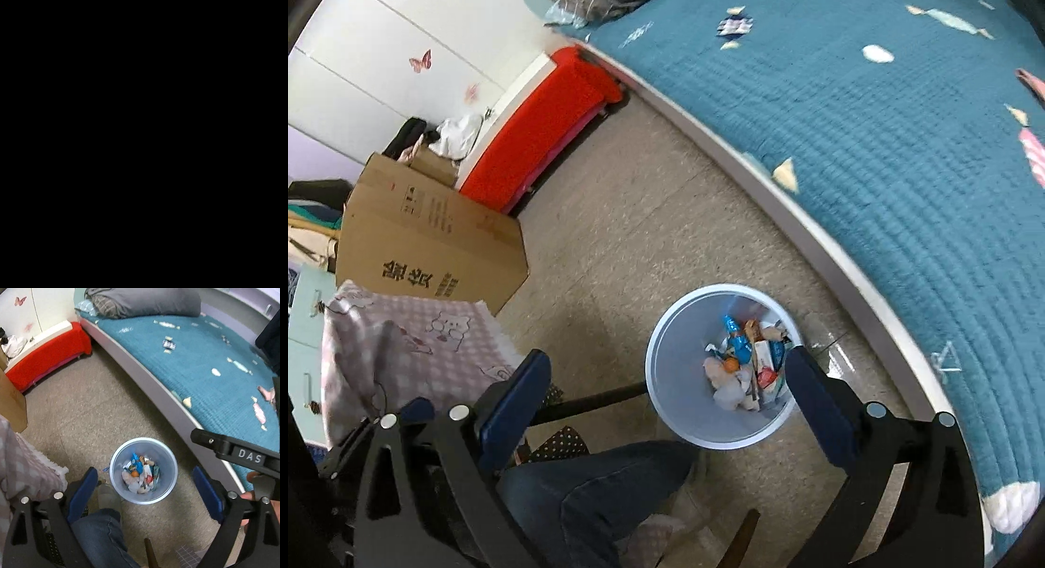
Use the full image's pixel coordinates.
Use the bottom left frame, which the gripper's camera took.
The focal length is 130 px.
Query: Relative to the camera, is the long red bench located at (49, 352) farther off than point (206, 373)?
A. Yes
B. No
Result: A.
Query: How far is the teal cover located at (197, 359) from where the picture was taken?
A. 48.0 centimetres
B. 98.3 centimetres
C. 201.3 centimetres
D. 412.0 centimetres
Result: A.
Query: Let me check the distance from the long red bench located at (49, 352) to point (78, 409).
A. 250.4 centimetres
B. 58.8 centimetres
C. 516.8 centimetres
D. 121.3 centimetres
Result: B.
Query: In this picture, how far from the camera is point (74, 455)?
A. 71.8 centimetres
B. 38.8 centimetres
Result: A.
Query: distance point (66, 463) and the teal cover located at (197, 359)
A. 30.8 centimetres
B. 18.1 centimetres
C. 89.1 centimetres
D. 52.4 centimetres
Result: C.
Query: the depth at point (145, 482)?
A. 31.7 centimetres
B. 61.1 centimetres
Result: B.
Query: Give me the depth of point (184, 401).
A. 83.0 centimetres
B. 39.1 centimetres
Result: B.
